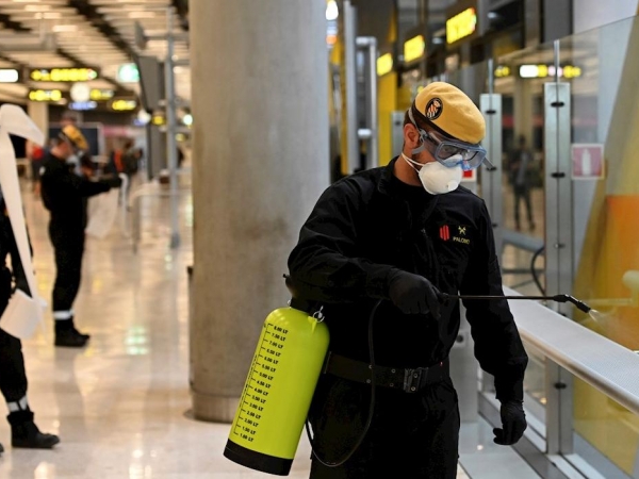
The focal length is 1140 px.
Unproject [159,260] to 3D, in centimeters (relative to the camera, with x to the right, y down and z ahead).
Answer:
(-234, 30, 1679)

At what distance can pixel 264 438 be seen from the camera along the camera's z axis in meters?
3.13

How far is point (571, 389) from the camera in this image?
235 inches

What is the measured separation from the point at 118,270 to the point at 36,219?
10.4 metres

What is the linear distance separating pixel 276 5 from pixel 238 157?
895 millimetres

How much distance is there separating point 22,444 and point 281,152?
2.16m

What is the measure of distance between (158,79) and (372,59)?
6.76m

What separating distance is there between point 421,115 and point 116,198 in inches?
398

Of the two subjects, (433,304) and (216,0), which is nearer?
(433,304)

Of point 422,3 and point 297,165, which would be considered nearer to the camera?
point 297,165

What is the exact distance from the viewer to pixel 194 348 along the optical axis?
6982mm

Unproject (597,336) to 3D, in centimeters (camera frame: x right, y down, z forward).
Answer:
(102, 36, 418)

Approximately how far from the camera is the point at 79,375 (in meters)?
8.29

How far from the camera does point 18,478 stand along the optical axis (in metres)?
5.71

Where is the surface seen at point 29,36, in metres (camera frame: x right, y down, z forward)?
(-5.73, -4.00, 22.77)

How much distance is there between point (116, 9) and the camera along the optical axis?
2113 cm

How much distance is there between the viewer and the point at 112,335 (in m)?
10.0

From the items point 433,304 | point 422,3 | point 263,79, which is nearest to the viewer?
point 433,304

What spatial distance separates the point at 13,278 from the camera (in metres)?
6.51

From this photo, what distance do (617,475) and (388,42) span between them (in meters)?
10.8

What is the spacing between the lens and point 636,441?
17.5ft

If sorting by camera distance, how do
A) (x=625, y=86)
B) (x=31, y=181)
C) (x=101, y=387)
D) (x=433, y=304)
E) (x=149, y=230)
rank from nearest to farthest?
(x=433, y=304), (x=625, y=86), (x=101, y=387), (x=149, y=230), (x=31, y=181)

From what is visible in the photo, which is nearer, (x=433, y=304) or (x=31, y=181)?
(x=433, y=304)
